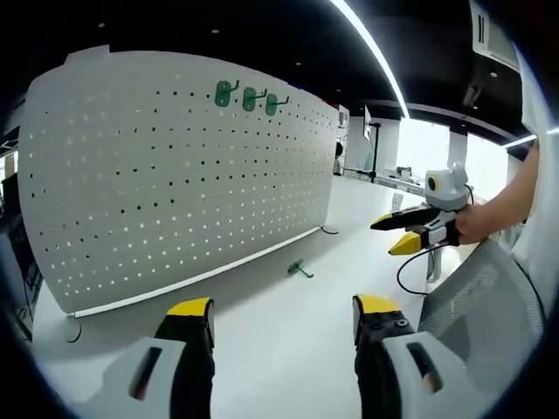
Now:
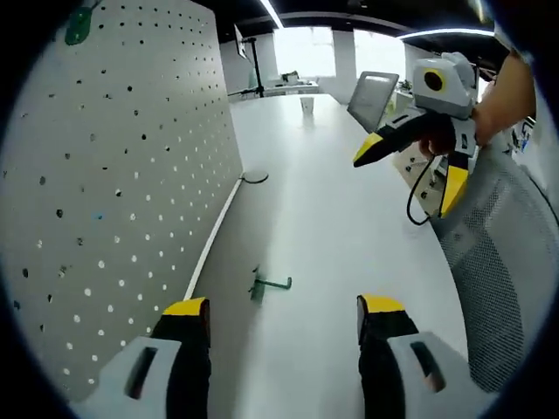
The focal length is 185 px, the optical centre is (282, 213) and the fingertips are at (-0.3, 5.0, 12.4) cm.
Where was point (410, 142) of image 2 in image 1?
[413, 225]
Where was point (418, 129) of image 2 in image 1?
[420, 217]
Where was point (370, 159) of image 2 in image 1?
[382, 227]
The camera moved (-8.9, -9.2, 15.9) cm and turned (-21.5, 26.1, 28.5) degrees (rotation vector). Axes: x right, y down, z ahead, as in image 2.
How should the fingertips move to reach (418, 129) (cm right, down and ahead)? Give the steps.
Match in image 1: (420, 217)
Lens distortion: large, but it has little effect on this depth
Without the rotation = (420, 217) rotated by (21.5, -26.1, -28.5) degrees = (298, 109)
Parallax in x = 298 - 418 = -120 px
Pixels from centre = 298 - 282 = 16 px
Depth = (focal length · move right - pixels from centre · move ahead) / parallax = (185 · (-8.9) - 16 · 15.9) / (-120) = (-1646.5 - 254.4) / (-120) = -1900.9 / (-120) = 15.8 cm
Right of the camera ≈ 16.2 cm
Down from the camera ≈ -9.9 cm
Offset = (right, down, depth) - fingertips = (16.2, -9.9, 15.8) - (-0.3, 5.0, 12.4) = (16.5, -14.9, 3.4) cm
Between the fingers? no
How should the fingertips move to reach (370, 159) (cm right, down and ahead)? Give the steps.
Match in image 1: (382, 227)
Lens distortion: too large to triangulate
Depth by eye ≈ 18.3 cm
Right of the camera ≈ 9.9 cm
Down from the camera ≈ -6.0 cm
Offset = (right, down, depth) - fingertips = (9.9, -6.0, 18.3) - (-0.3, 5.0, 12.4) = (10.2, -11.0, 5.9) cm
Between the fingers? no
